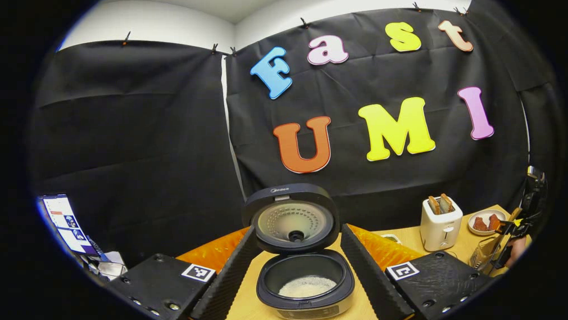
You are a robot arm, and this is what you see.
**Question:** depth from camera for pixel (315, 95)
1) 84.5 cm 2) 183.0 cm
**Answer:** 1) 84.5 cm

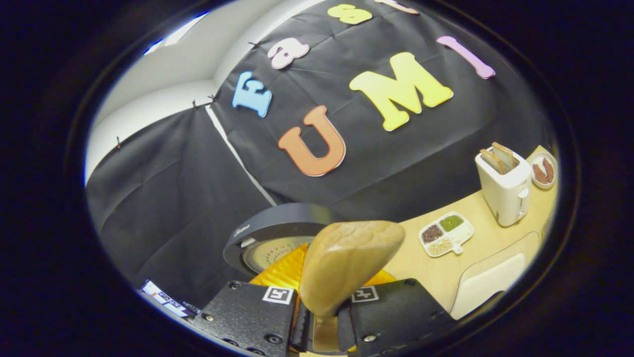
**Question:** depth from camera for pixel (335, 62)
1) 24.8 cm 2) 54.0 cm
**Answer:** 2) 54.0 cm

